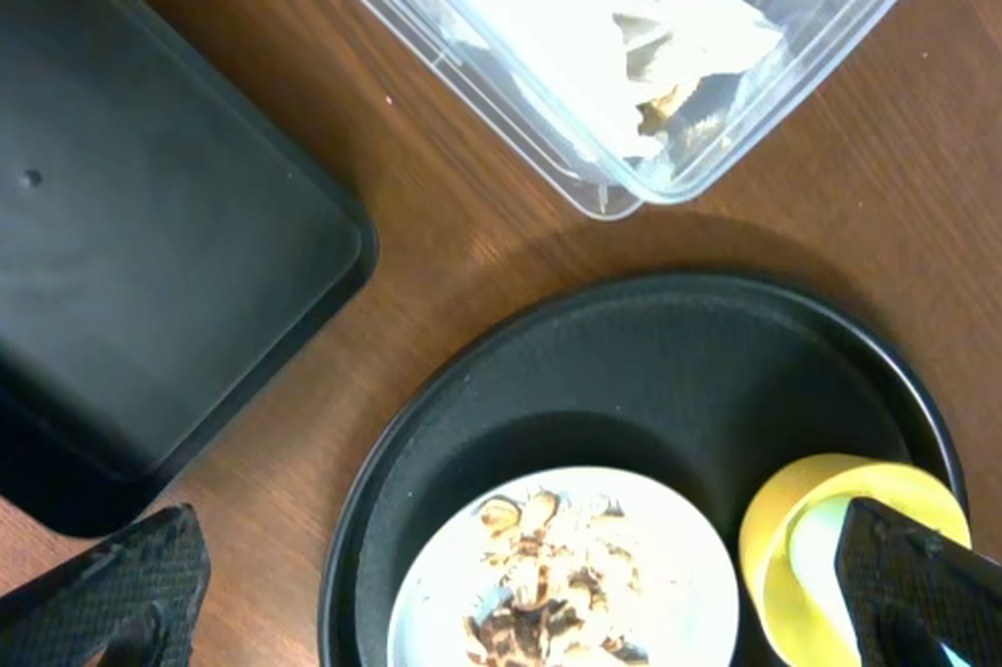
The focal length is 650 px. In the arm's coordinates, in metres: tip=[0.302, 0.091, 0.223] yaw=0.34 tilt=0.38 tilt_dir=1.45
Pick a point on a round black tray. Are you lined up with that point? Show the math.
Round black tray: at (689, 378)
Where the gripper would land: (444, 321)
Offset right in the picture: about 0.130 m
Offset up in the picture: about -0.032 m
Picture right, in the arm's axes = (cos(yaw), sin(yaw)) = (cos(0.34), sin(0.34)) = (0.943, 0.333)
Picture up, in the arm's axes = (-sin(yaw), cos(yaw)) = (-0.333, 0.943)
Move = offset right * picture right + offset up * picture up = 0.130 * (0.943, 0.333) + (-0.032) * (-0.333, 0.943) = (0.133, 0.013) m
Goal = tip + move = (0.302, 0.091) + (0.133, 0.013) = (0.435, 0.104) m
Distance to move = sqrt(0.133^2 + 0.013^2) = 0.134 m
Lined up (within 0.02 m)? 0.134 >= 0.02, so no
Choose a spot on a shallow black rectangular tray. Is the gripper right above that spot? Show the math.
Shallow black rectangular tray: at (131, 248)
Where the gripper would land: (444, 321)
Offset right in the picture: about -0.141 m
Offset up in the picture: about 0.035 m
Picture right, in the arm's axes = (cos(yaw), sin(yaw)) = (cos(0.34), sin(0.34)) = (0.943, 0.333)
Picture up, in the arm's axes = (-sin(yaw), cos(yaw)) = (-0.333, 0.943)
Move = offset right * picture right + offset up * picture up = -0.141 * (0.943, 0.333) + 0.035 * (-0.333, 0.943) = (-0.145, -0.014) m
Goal = tip + move = (0.302, 0.091) + (-0.145, -0.014) = (0.157, 0.077) m
Distance to move = sqrt((-0.145)^2 + (-0.014)^2) = 0.146 m
Lined up (within 0.02 m)? 0.146 >= 0.02, so no
